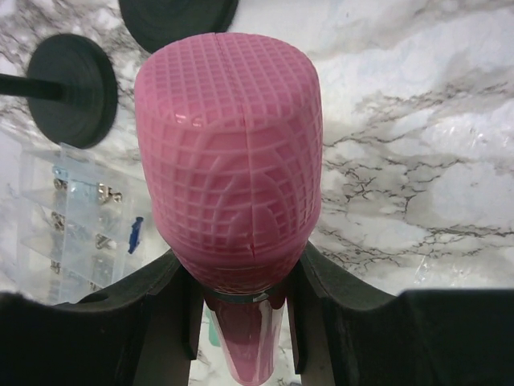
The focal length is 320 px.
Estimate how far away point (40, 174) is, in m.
0.352
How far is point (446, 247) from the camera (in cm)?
22.2
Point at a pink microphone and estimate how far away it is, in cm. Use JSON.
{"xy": [229, 102], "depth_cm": 5.2}
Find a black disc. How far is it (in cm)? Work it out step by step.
Position in the image: (68, 59)
Endpoints: (69, 33), (75, 147)
Apparent size = √((75 − 69)² + (147 − 33)²) = 114 px
Real size ≈ 10.5 cm
Depth = focal length × real size ÷ apparent size = 320 × 10.5 ÷ 114 = 29.5 cm
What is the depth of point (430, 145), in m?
0.214
